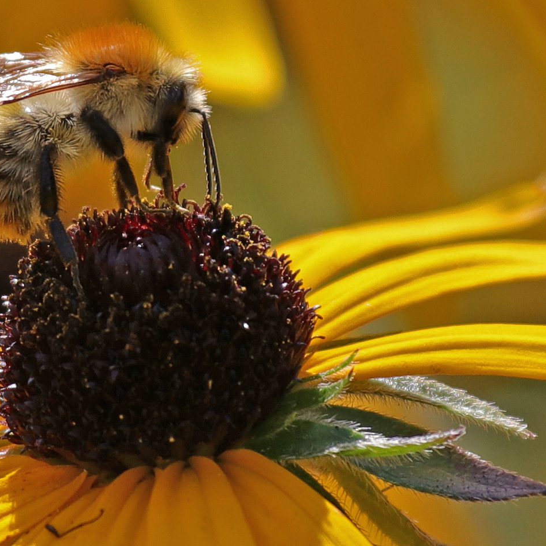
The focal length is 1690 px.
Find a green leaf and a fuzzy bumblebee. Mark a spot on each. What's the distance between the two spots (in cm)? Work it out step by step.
Green leaf: pixel (347, 435), depth ≈ 7.7 cm
Fuzzy bumblebee: pixel (69, 123), depth ≈ 9.5 cm
Difference in the image plane ≈ 2.1 cm
Depth difference = 9.5 − 7.7 = 1.8 cm
Total distance = √(difference in the image plane² + depth difference²) = √(2.1² + 1.8²) = 2.8 cm
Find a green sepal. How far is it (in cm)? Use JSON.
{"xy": [455, 475], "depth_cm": 7.9}
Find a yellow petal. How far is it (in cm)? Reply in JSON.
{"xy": [423, 228], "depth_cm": 10.3}
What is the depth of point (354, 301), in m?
0.094
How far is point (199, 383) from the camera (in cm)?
8.2
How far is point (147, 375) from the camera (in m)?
0.082
